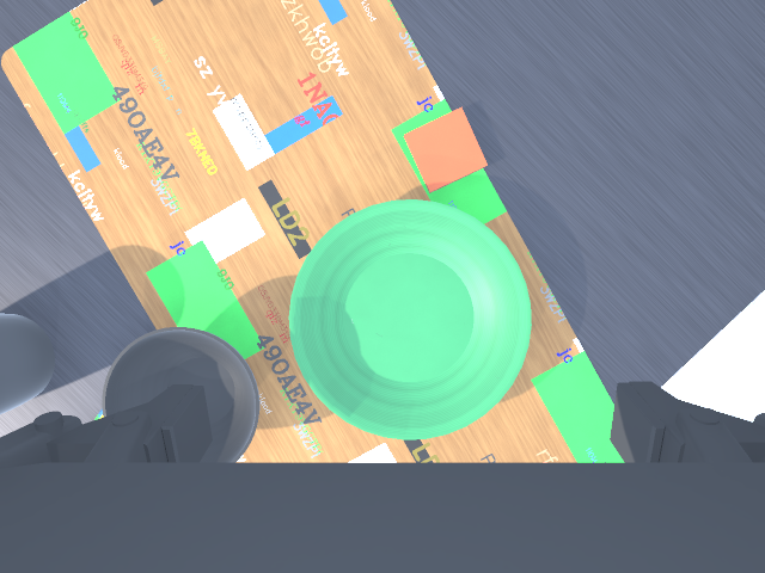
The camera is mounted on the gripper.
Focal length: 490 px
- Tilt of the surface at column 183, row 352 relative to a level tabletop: 43 deg
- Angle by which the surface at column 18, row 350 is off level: 89 deg
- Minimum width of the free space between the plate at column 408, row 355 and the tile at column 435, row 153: 0.018 meters
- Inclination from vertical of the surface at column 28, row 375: 2 deg
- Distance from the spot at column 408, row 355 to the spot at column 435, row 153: 0.149 meters
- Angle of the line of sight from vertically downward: 4 deg
